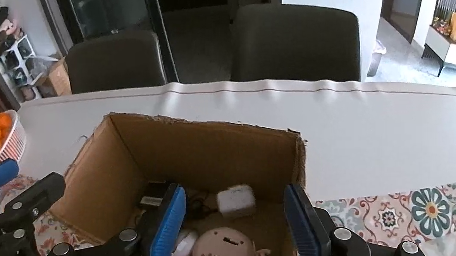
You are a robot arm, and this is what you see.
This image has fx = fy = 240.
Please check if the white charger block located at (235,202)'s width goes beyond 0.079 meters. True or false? false
